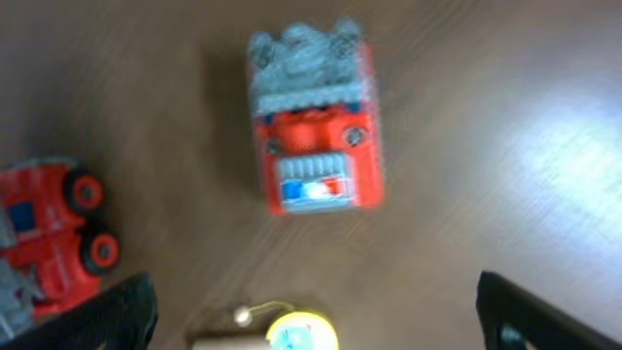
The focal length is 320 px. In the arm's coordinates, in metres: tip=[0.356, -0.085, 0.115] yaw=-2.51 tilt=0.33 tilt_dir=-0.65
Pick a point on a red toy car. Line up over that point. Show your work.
Red toy car: at (54, 241)
Spot straight below the gripper: (327, 203)
Error right in the picture ≈ -0.167 m
Error up in the picture ≈ -0.019 m
Picture right, in the arm's axes = (cos(yaw), sin(yaw)) = (cos(-2.51), sin(-2.51)) = (-0.807, -0.590)
Picture up, in the arm's axes = (-sin(yaw), cos(yaw)) = (0.590, -0.807)
Move = error right × picture right + error up × picture up = -0.167 × (-0.807, -0.590) + (-0.019) × (0.590, -0.807) = (0.124, 0.114) m
New position = tip + move = (0.356, -0.085) + (0.124, 0.114) = (0.480, 0.029) m
Distance to move = √(0.124² + 0.114²) = 0.168 m
Already lined up (within 0.02 m)? 0.168 ≥ 0.02, so no
